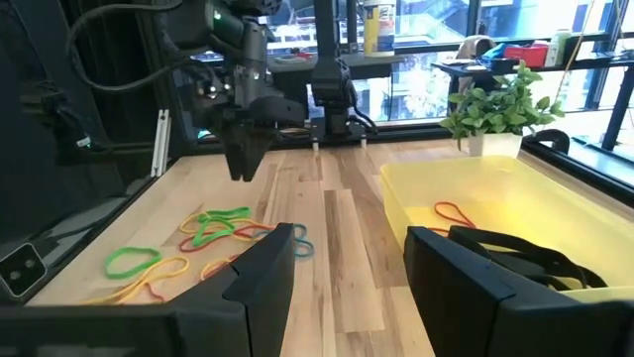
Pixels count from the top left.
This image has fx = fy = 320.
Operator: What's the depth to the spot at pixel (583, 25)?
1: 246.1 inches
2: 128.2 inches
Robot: 2: 128.2 inches
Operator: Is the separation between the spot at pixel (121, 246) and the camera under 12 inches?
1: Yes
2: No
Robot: 2: No
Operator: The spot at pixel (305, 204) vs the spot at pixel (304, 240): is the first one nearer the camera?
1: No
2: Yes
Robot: 1: No
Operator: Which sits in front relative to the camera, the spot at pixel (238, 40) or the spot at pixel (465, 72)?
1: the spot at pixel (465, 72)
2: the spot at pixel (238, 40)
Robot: 2: the spot at pixel (238, 40)
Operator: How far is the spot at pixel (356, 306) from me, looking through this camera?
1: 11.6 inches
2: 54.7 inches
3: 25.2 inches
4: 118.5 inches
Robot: 1: 11.6 inches
